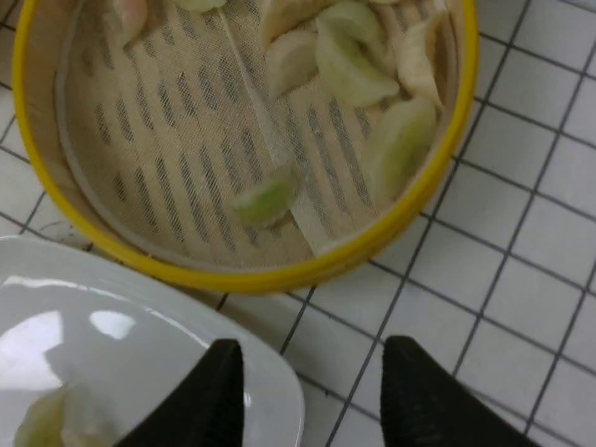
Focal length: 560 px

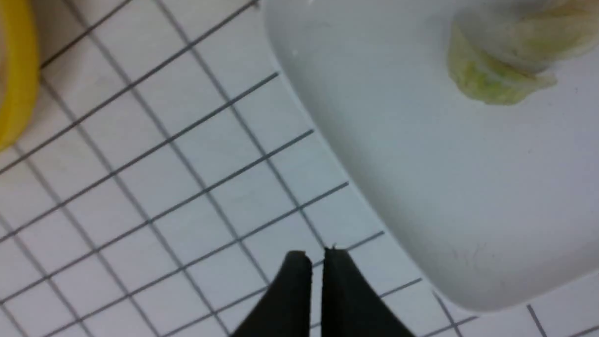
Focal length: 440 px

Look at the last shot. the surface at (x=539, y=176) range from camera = 25.2 cm
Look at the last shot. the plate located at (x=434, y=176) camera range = 26.0 cm
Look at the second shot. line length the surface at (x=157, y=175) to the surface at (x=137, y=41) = 8.2 cm
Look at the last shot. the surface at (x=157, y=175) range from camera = 28.8 cm
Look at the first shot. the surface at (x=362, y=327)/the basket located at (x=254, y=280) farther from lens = the surface at (x=362, y=327)
